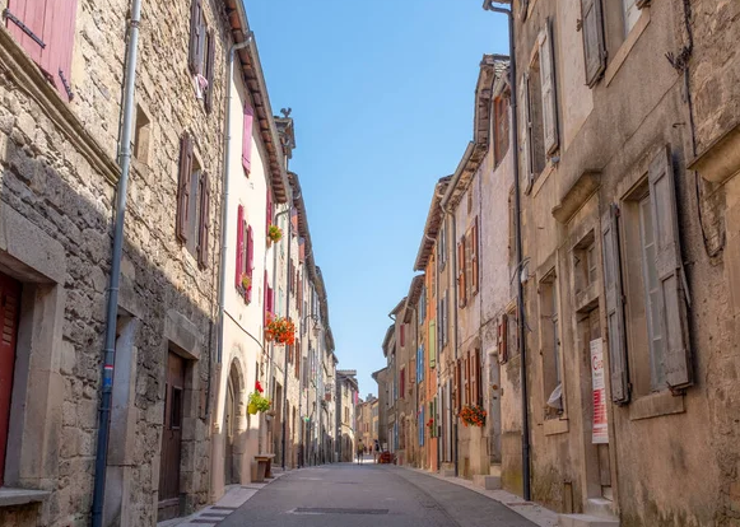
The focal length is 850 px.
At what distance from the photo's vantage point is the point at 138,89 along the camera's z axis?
7.87 meters

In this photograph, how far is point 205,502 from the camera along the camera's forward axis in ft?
35.5

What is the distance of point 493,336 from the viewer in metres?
15.3

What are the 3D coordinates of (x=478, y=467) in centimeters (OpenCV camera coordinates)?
(209, 394, 1636)

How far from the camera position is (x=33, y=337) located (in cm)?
576

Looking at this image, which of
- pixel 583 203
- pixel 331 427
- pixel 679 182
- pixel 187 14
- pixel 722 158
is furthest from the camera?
pixel 331 427

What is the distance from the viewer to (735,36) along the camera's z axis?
16.8ft

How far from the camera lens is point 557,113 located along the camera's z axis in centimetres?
993

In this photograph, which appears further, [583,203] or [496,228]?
[496,228]

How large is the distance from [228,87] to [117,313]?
6162 millimetres

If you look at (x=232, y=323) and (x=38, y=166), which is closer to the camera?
(x=38, y=166)

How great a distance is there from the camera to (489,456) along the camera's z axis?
1540 cm

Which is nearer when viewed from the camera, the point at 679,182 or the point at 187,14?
the point at 679,182

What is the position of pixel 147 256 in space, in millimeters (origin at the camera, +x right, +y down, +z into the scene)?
(-2181, -68, 8292)

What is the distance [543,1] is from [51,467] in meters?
8.19

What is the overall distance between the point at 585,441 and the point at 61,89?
235 inches

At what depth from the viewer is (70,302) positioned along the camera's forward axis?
20.5 ft

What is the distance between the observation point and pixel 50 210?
578cm

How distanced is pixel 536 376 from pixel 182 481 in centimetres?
466

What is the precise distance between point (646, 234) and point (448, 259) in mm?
14694

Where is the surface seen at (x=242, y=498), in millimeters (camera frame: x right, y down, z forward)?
(-1770, 3266, 11777)

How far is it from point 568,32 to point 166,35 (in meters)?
4.41

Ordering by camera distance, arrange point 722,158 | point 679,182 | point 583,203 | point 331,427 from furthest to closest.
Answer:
1. point 331,427
2. point 583,203
3. point 679,182
4. point 722,158
